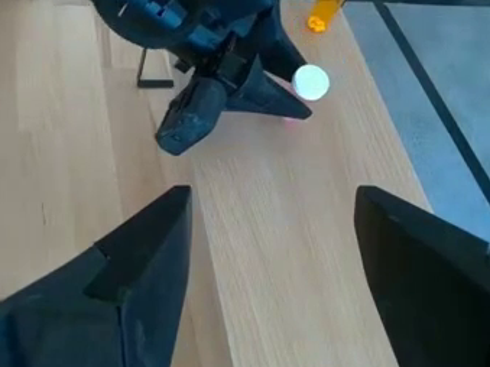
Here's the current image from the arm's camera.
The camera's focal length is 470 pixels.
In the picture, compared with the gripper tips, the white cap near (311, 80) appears higher.
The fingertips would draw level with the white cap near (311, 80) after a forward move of 269mm.
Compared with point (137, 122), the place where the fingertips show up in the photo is lower.
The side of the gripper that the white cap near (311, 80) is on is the right.
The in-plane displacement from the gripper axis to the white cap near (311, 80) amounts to 58mm right and 34mm down.
